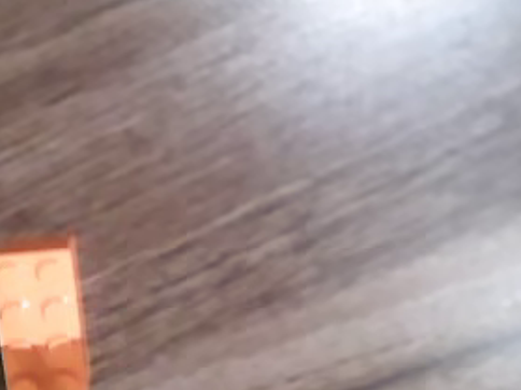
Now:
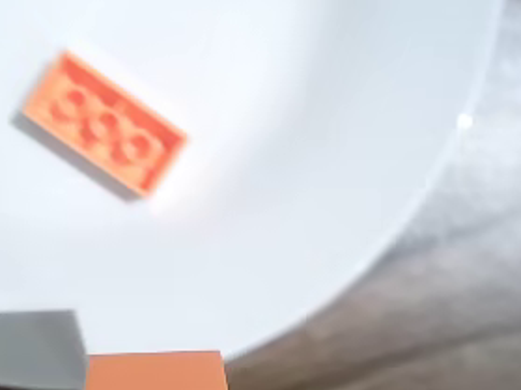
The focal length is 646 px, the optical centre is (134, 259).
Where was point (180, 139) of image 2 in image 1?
out of view
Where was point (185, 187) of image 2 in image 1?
out of view
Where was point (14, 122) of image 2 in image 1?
out of view
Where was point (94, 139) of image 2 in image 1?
out of view
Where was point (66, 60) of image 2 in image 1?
out of view
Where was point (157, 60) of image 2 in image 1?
out of view
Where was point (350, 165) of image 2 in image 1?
out of view
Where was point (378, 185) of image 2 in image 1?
out of view
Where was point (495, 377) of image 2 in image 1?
out of view
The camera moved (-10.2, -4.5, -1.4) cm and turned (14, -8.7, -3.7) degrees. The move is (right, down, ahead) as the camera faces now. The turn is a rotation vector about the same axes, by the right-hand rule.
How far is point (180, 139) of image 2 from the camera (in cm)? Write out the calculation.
Match in image 1: out of view, so can't triangulate
Depth by eye ≈ 13.6 cm
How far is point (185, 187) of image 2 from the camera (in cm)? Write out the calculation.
Match in image 1: out of view, so can't triangulate
Depth by eye ≈ 14.6 cm
